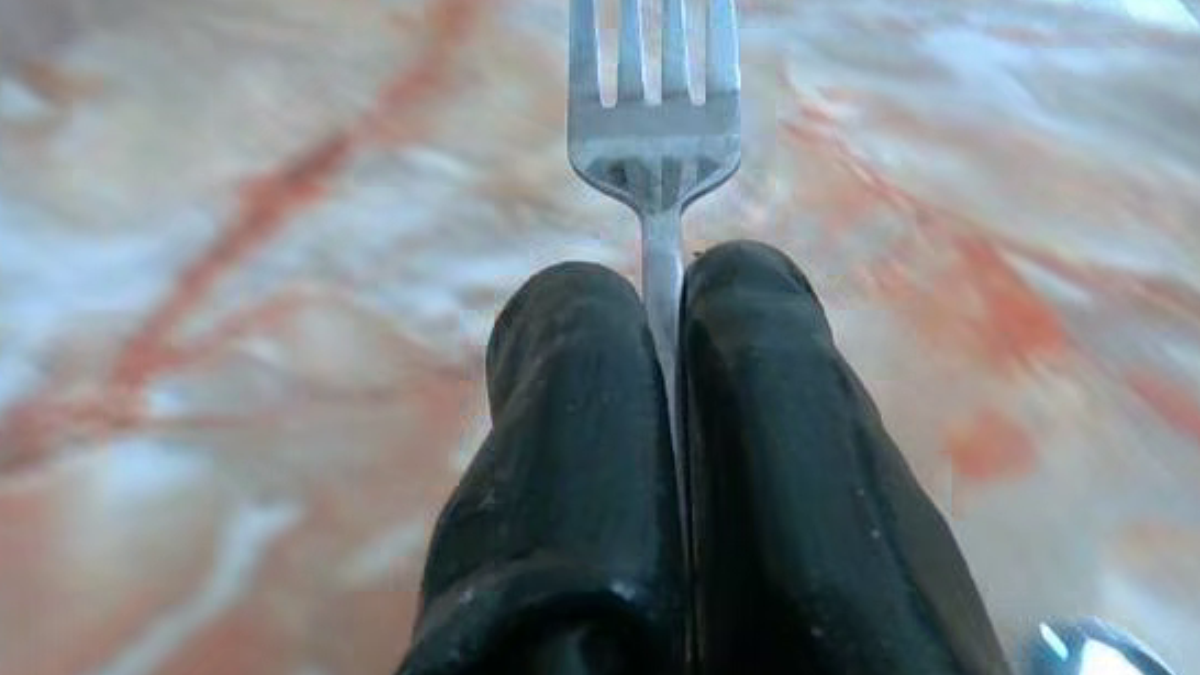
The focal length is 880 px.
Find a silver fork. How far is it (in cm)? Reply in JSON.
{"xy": [662, 152], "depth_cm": 11.7}
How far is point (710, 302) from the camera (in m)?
0.087
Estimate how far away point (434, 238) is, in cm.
26.4
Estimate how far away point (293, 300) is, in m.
0.238
